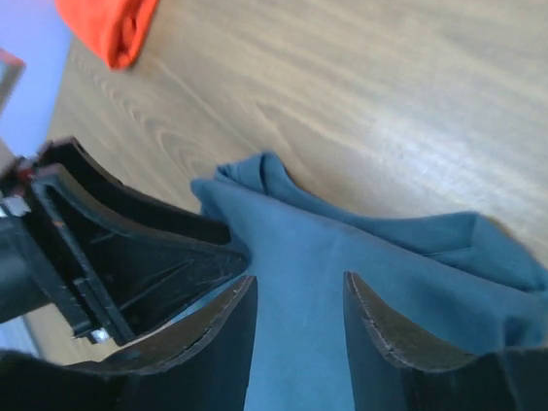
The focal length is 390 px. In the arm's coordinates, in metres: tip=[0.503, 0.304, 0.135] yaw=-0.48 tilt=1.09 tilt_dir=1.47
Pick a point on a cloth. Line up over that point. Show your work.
Cloth: at (461, 278)
Going straight down, the gripper lands at: (388, 276)
Error right in the picture ≈ 0.040 m
Error up in the picture ≈ -0.001 m
Picture right, in the arm's axes = (cos(yaw), sin(yaw)) = (cos(-0.48), sin(-0.48)) = (0.887, -0.462)
Picture up, in the arm's axes = (-sin(yaw), cos(yaw)) = (0.462, 0.887)
Move = error right × picture right + error up × picture up = 0.040 × (0.887, -0.462) + (-0.001) × (0.462, 0.887) = (0.035, -0.019) m
Goal = tip + move = (0.503, 0.304) + (0.035, -0.019) = (0.538, 0.285) m
Length of the move = √(0.035² + (-0.019)²) = 0.040 m
Lined up already (within 0.02 m)? 0.040 ≥ 0.02, so no
